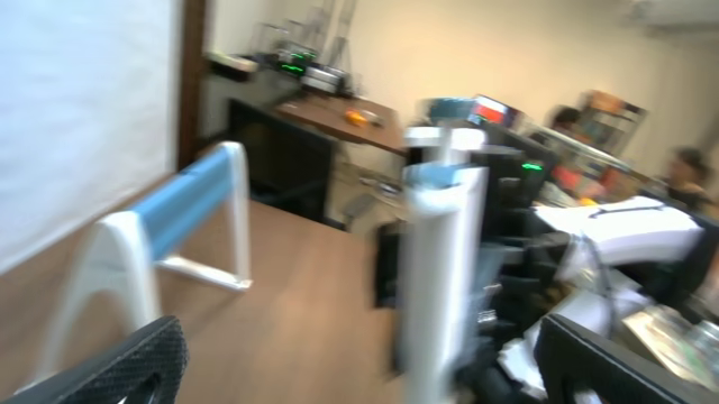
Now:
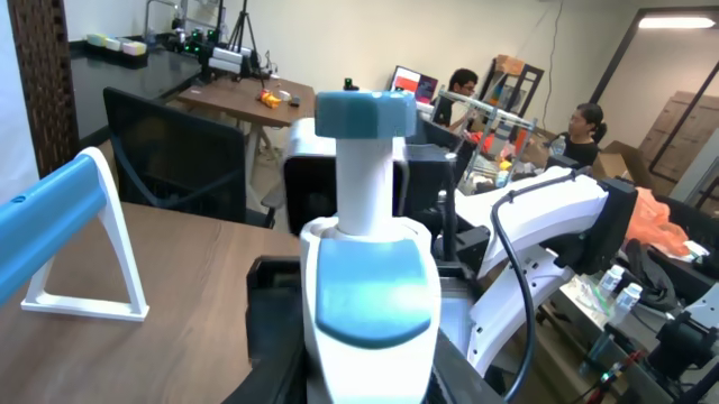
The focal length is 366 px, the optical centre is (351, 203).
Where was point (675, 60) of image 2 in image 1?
out of view
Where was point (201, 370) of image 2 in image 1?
[287, 341]
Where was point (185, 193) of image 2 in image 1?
[278, 193]
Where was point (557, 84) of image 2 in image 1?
[663, 127]
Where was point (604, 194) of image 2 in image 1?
[697, 229]
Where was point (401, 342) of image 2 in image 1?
moved
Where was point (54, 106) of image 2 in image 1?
[190, 109]
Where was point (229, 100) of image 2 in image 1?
[321, 116]
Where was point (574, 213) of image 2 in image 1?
[661, 241]
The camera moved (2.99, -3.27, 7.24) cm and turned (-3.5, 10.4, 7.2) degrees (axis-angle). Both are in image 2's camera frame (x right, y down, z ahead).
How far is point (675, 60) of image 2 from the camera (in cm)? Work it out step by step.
Same point in image 1: out of view, so can't triangulate
Estimated depth ≈ 383.0 cm
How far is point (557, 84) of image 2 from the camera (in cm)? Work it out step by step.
Same point in image 1: (663, 127)
Lens distortion: small
With the camera's turn undone = (663, 127) rotated by (3.5, -10.4, -7.2) degrees = (555, 83)
Disparity in x = 555 - 557 = -2 px, too small to triangulate
Estimated depth ≈ 455.5 cm
